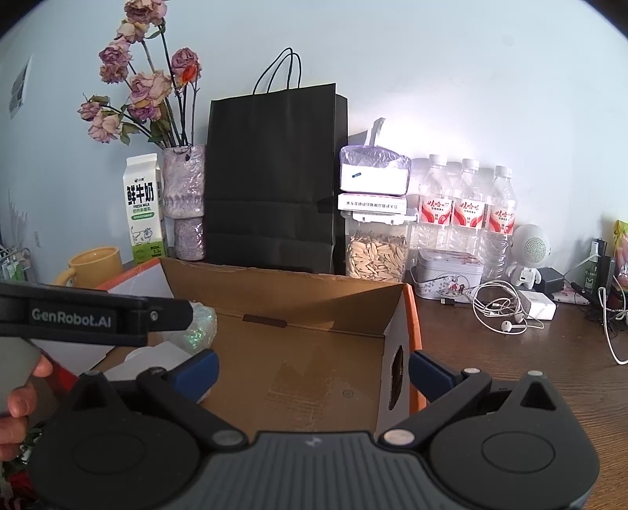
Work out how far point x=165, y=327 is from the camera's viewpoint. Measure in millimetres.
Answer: 146 mm
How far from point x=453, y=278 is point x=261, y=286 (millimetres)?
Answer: 288 mm
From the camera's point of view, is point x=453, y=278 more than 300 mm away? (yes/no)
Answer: Yes
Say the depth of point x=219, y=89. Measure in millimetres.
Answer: 530 mm
